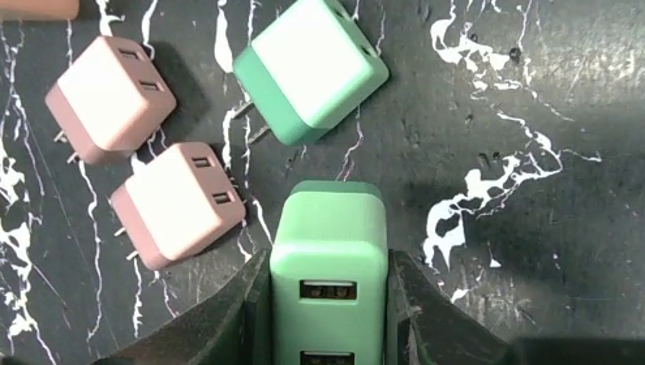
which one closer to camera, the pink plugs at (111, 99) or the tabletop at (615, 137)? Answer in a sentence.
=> The tabletop is closer to the camera.
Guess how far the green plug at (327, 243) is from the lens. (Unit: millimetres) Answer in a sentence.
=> It's about 126 mm away.
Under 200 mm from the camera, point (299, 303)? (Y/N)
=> Y.
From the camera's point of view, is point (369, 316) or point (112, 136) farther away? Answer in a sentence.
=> Point (112, 136) sits farther back.
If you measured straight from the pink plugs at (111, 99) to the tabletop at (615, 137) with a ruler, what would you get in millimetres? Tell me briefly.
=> Somewhere around 202 mm.
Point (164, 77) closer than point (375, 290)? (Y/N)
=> N.
